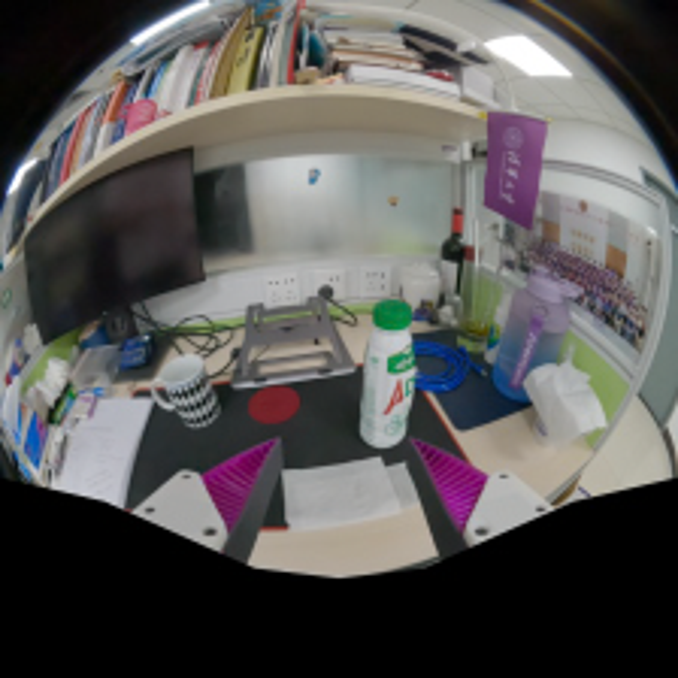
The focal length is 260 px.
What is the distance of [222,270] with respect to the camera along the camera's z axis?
1.973ft

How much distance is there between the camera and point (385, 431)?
319 millimetres

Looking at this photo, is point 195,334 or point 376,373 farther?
point 195,334

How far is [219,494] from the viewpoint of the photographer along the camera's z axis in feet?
0.264

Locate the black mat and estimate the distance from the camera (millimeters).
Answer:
[304, 455], 336 millimeters

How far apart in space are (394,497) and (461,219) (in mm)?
599

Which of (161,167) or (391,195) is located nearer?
(161,167)

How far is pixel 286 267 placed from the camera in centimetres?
60.3

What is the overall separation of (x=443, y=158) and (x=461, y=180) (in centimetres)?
7.3

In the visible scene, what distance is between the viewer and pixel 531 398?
29.7 cm

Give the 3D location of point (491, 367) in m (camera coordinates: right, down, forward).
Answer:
(0.305, 0.061, 0.469)

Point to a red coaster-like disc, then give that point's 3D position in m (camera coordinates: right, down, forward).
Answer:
[276, 404], at (-0.106, 0.110, 0.421)

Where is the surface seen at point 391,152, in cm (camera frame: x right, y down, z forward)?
(12.3, -44.3, 51.1)

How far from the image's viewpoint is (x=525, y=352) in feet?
1.023

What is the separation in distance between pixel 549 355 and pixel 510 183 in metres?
0.278

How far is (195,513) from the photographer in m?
0.064

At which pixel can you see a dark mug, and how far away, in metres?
(192, 385), 0.336 metres

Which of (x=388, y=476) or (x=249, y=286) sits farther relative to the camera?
(x=249, y=286)

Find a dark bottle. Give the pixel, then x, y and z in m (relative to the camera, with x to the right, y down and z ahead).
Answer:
(458,267), at (0.289, -0.171, 0.589)

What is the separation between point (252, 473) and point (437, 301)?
57.9 centimetres

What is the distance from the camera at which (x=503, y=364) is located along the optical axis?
1.279ft

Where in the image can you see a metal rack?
[295,340]

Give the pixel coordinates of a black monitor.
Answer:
(116, 243)
